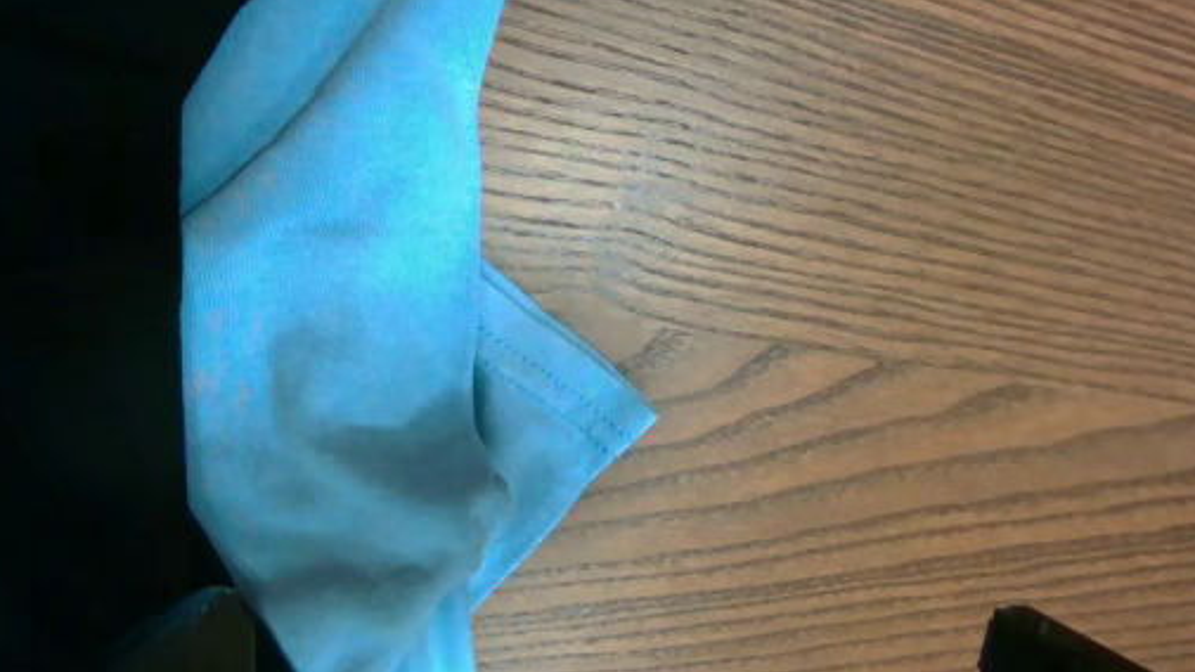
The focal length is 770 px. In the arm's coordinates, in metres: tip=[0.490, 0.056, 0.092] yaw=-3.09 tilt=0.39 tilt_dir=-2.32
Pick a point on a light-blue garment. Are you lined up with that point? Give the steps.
Light-blue garment: pixel (410, 420)
Spot straight below the gripper: (507, 434)
Error right in the picture ≈ -0.022 m
Error up in the picture ≈ 0.007 m
Picture right, in the arm's axes = (cos(yaw), sin(yaw)) = (cos(-3.09), sin(-3.09)) = (-0.999, -0.052)
Picture up, in the arm's axes = (-sin(yaw), cos(yaw)) = (0.052, -0.999)
Move = error right * picture right + error up * picture up = -0.022 * (-0.999, -0.052) + 0.007 * (0.052, -0.999) = (0.022, -0.006) m
Goal = tip + move = (0.490, 0.056) + (0.022, -0.006) = (0.512, 0.050) m
Length of the move = sqrt(0.022^2 + (-0.006)^2) = 0.023 m
Lined up (within 0.02 m)? 0.023 >= 0.02, so no
